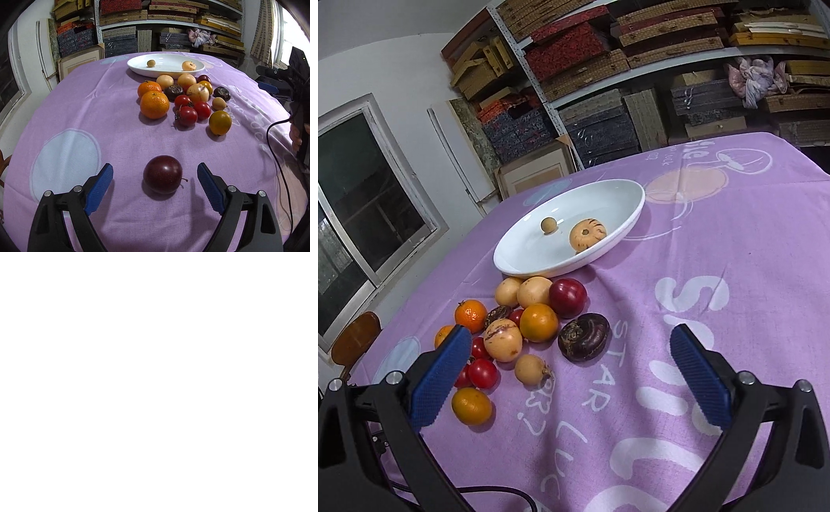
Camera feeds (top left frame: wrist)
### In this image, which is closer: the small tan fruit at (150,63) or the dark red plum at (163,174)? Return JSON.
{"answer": "dark red plum"}

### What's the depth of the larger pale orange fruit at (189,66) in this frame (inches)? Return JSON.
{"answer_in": 12.1}

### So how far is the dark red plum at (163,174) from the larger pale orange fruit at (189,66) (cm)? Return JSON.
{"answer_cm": 32.5}

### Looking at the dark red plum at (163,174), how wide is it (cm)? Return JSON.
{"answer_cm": 3.8}

